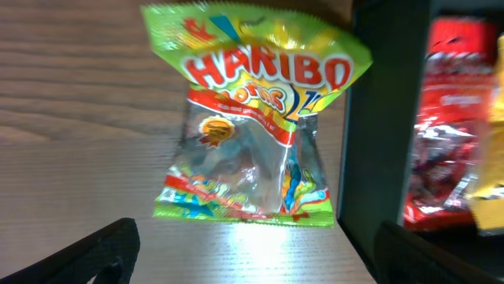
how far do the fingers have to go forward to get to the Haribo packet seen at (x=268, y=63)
8.9 cm
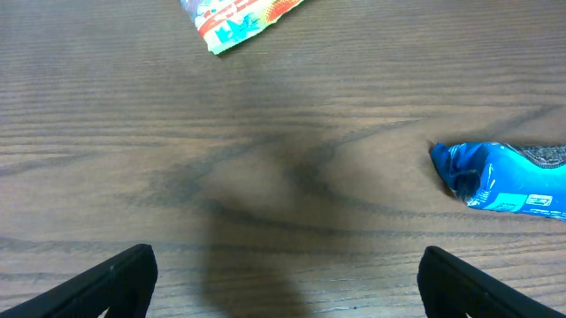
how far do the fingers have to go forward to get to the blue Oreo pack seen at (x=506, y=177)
7.3 cm
